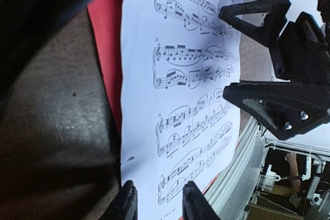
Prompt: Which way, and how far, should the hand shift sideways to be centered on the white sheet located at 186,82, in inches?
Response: The lateral move that lines the hand up with the white sheet located at 186,82 is 0.8 in right.

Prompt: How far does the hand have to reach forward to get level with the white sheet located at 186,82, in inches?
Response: Looking down the gripper's axis, the fingertips are behind the white sheet located at 186,82 by 2.6 in.

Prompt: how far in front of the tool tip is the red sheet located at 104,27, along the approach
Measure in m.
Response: The gripper's remaining advance to be level with the red sheet located at 104,27 is 0.023 m.

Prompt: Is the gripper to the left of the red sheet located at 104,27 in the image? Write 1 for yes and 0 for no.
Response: 0

